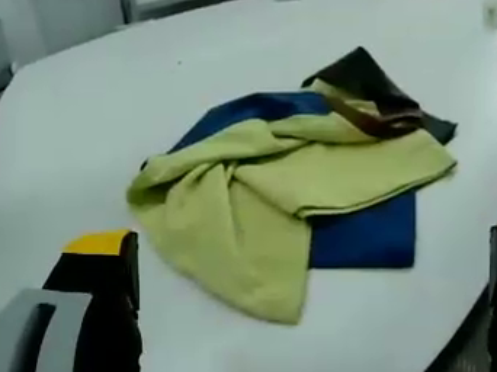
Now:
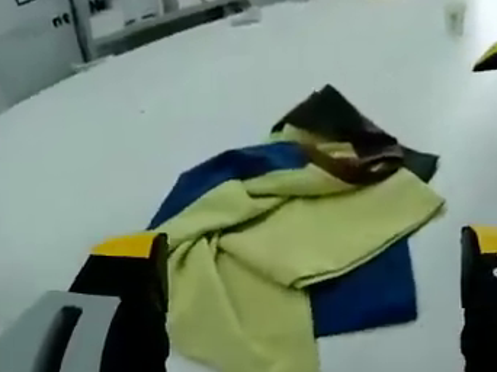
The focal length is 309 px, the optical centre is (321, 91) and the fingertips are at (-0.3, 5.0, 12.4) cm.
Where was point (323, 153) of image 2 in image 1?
[347, 106]
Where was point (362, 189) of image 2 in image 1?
[380, 142]
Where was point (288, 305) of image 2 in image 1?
[289, 233]
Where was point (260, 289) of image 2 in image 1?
[266, 216]
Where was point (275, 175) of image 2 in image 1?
[299, 118]
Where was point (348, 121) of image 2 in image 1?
[374, 81]
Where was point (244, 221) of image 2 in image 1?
[263, 155]
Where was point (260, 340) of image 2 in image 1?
[254, 263]
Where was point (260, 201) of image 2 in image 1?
[281, 140]
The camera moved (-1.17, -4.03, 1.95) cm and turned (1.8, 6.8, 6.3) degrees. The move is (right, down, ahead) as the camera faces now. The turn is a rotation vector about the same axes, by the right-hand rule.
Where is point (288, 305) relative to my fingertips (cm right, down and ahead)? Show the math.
Same point in image 1: (289, 233)
Lens distortion: too large to triangulate
Depth ≈ 18.3 cm
Right of the camera ≈ -2.4 cm
Down from the camera ≈ 15.5 cm
From the fingertips = (right, down, depth) - fingertips = (-2.4, 15.5, 18.3) - (-0.3, 5.0, 12.4) = (-2.1, 10.5, 5.9) cm
Between the fingers? no
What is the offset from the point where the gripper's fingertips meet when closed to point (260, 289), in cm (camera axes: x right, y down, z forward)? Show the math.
Same point in image 1: (266, 216)
Lens distortion: too large to triangulate
Depth ≈ 19.5 cm
Right of the camera ≈ -4.6 cm
Down from the camera ≈ 15.0 cm
From the fingertips = (right, down, depth) - fingertips = (-4.6, 15.0, 19.5) - (-0.3, 5.0, 12.4) = (-4.3, 10.0, 7.1) cm
Between the fingers? no
